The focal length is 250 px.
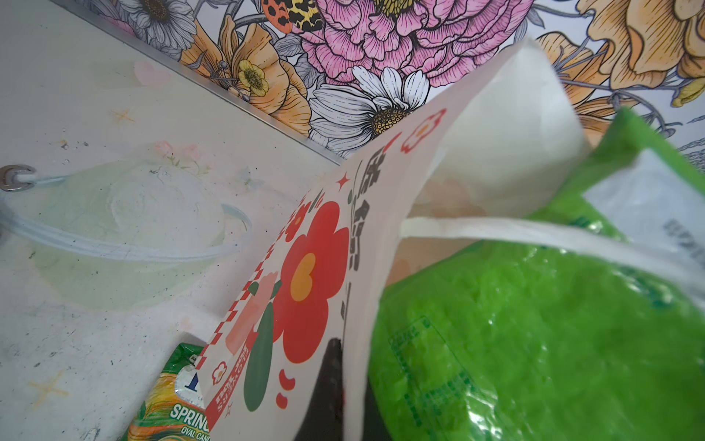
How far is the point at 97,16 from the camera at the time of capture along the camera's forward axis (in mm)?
425

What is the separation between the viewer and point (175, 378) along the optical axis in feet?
0.885

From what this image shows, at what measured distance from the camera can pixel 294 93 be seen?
476 millimetres

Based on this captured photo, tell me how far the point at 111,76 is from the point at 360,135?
42.1 centimetres

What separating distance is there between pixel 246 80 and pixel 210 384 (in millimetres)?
467

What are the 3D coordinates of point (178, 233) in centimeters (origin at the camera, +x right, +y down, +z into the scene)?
(-23.1, 2.7, 34.7)

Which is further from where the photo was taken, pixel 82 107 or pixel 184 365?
pixel 82 107

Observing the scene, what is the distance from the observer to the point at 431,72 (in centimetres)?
39.7

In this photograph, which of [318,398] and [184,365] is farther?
[184,365]

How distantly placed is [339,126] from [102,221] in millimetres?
400

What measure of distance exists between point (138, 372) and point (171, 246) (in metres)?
0.138

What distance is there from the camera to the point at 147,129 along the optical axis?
0.379 m

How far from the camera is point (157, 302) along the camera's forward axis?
0.307 meters

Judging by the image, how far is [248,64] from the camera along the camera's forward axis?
44.6 centimetres

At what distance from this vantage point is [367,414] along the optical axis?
2.40 inches

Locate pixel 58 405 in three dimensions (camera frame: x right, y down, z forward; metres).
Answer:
(-0.279, 0.178, 0.243)

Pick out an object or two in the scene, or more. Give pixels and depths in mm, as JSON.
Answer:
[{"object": "held wall", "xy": [311, 287], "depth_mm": 123}]

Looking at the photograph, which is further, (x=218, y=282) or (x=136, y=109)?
(x=136, y=109)
